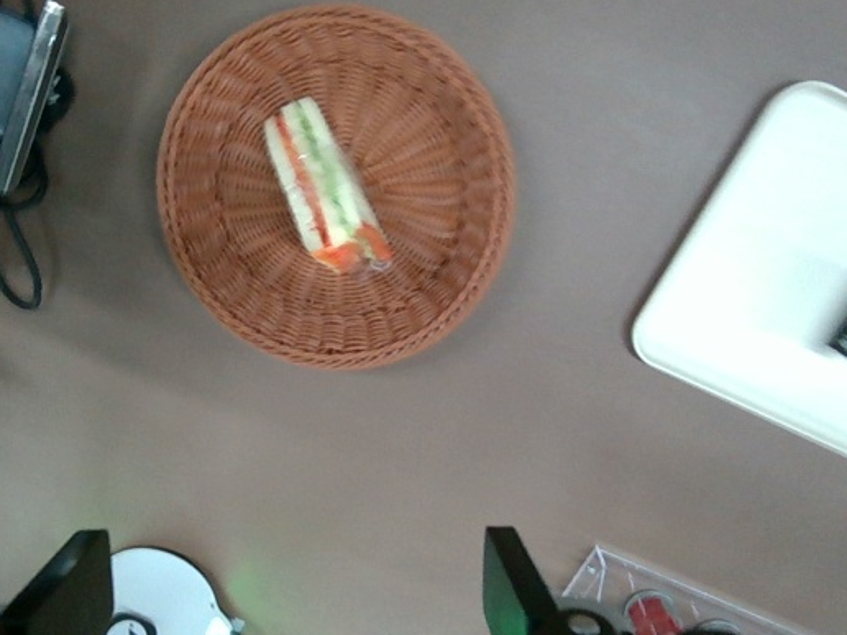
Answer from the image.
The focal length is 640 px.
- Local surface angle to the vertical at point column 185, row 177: 31°
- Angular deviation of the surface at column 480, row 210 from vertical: 32°
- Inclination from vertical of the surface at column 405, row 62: 32°
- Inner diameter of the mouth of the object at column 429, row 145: 27.5 cm
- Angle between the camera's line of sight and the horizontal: 72°
